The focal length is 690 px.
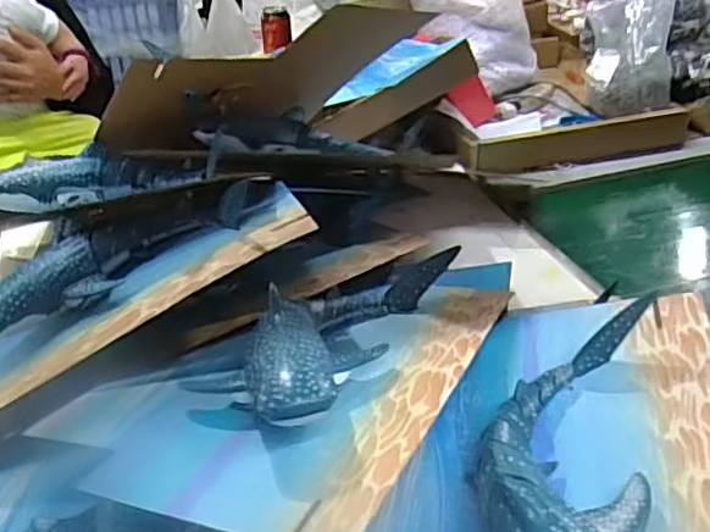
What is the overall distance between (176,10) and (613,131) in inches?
48.24

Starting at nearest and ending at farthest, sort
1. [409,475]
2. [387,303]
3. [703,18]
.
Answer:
[409,475] < [387,303] < [703,18]

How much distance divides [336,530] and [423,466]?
0.510 ft

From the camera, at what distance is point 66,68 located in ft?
3.858

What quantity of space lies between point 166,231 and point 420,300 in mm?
255

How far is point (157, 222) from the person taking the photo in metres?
0.667

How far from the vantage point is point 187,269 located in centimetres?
60.1

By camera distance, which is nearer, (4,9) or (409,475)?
(409,475)

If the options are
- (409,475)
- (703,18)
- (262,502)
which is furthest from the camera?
(703,18)

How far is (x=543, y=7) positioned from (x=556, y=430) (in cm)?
115.9

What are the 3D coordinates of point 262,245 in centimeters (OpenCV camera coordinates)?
(-7.7, -1.7, 57.7)

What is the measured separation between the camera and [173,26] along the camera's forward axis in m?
1.846

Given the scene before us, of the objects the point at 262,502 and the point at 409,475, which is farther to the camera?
the point at 409,475

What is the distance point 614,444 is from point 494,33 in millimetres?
892

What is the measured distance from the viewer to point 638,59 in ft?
3.576

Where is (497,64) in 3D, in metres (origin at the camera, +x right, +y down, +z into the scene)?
(0.237, -0.337, 1.158)

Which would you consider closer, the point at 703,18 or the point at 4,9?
the point at 4,9

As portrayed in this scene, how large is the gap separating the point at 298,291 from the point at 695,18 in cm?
98.3

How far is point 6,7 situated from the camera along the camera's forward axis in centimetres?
107.1

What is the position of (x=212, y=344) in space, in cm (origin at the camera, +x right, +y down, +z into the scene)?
(-12.0, 6.6, 58.6)

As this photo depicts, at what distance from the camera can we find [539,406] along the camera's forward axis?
502 millimetres

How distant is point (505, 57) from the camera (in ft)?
3.834

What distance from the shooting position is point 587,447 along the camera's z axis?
18.41 inches
